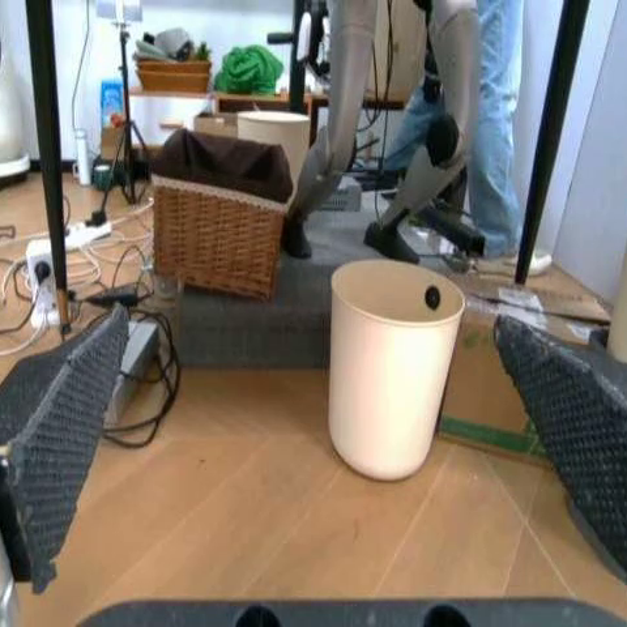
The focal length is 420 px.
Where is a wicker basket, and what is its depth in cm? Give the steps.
Location: (214, 235)
Edges: (154, 226), (278, 251)
Apparent size = √((278 - 154)² + (251 - 226)²) = 126 px
Real size ≈ 29.4 cm
Depth = focal length × real size / apparent size = 420 × 29.4 / 126 = 98.0 cm
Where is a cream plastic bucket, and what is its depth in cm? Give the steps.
Location: (392, 340)
Edges: (331, 368), (447, 371)
Apparent size = √((447 - 331)² + (371 - 368)²) = 116 px
Real size ≈ 19.2 cm
Depth = focal length × real size / apparent size = 420 × 19.2 / 116 = 69.5 cm
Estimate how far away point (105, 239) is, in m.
1.69
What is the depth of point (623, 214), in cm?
134.7
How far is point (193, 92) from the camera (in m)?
2.26
